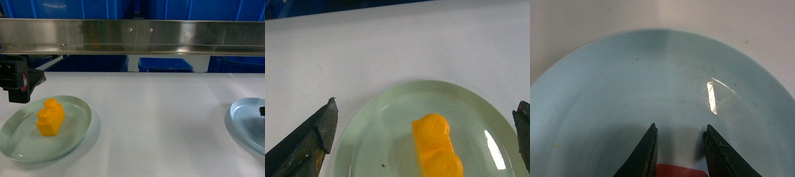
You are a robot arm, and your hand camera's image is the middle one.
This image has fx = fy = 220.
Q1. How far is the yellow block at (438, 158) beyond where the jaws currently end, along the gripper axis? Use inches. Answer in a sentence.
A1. In the pointing direction, the distance still to close between the jaws and the yellow block at (438, 158) is 1.2 inches.

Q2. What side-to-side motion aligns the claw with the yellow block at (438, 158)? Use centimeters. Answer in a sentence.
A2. Taken left-right from the claw, the yellow block at (438, 158) is located 1.8 centimeters to the right.

